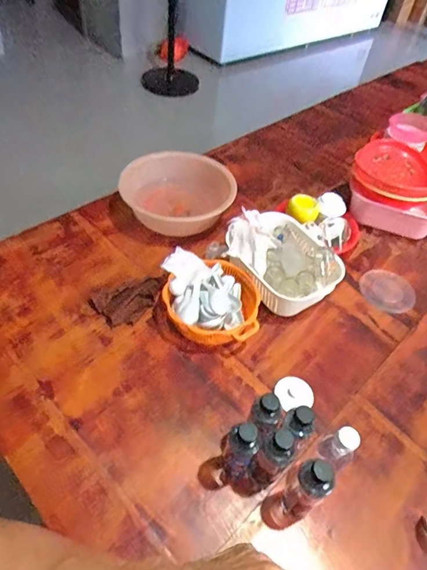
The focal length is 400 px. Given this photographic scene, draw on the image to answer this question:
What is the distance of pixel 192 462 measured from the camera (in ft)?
2.48

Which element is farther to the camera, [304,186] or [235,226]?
[304,186]

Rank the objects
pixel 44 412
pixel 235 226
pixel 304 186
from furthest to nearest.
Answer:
pixel 304 186, pixel 235 226, pixel 44 412

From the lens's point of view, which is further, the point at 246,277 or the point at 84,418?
the point at 246,277

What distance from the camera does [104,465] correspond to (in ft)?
2.44

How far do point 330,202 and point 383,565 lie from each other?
35.87 inches

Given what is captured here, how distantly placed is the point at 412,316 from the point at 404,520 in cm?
49.6

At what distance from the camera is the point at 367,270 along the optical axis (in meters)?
1.14

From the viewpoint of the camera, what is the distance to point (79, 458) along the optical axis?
744 mm

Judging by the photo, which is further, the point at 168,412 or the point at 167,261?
the point at 167,261

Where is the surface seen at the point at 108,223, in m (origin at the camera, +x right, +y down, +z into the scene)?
(-0.301, -0.177, 1.159)

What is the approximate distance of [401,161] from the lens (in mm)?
1225

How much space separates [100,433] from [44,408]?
0.396 ft

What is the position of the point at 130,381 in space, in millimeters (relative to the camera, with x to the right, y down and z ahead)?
(-174, 204, 853)

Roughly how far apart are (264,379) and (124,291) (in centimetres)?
38.7

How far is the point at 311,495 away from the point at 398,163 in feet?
3.31

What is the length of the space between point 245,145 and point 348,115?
59.5 cm

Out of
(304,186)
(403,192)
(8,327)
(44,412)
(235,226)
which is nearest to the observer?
(44,412)

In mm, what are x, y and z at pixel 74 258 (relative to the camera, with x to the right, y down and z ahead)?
(-372, -72, 1085)

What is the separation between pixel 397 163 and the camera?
1.22m

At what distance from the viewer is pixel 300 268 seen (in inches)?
39.73

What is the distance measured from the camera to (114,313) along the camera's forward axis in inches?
37.60

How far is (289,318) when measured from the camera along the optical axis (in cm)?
100.9
